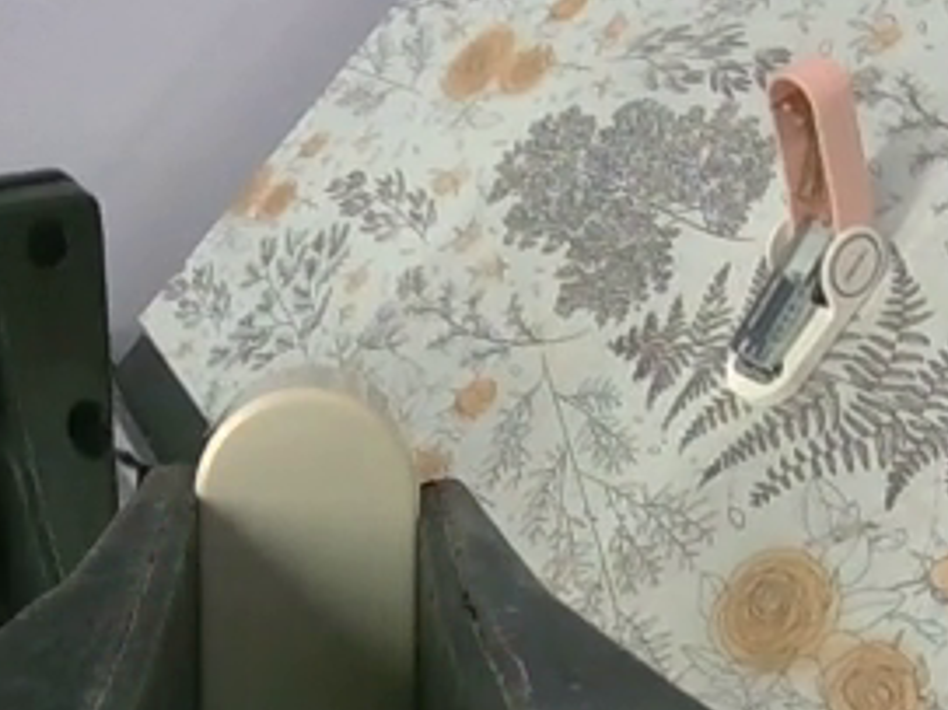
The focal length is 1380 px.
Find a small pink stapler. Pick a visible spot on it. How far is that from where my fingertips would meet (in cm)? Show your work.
Where the fingertips would meet: pixel (314, 512), depth ≈ 14.9 cm
Small pink stapler: pixel (823, 253), depth ≈ 43.5 cm
Forward = object depth − fingertip depth = 43.5 − 14.9 = 28.6 cm
Right of the fingertips ≈ 16.1 cm
Down from the fingertips ≈ -4.6 cm
Distance = √(forward² + right² + down²) = √(28.6² + 16.1² + (-4.6)²) = 33.1 cm
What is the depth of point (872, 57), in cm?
50.0
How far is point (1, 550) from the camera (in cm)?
23.9
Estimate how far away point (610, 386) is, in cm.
50.6
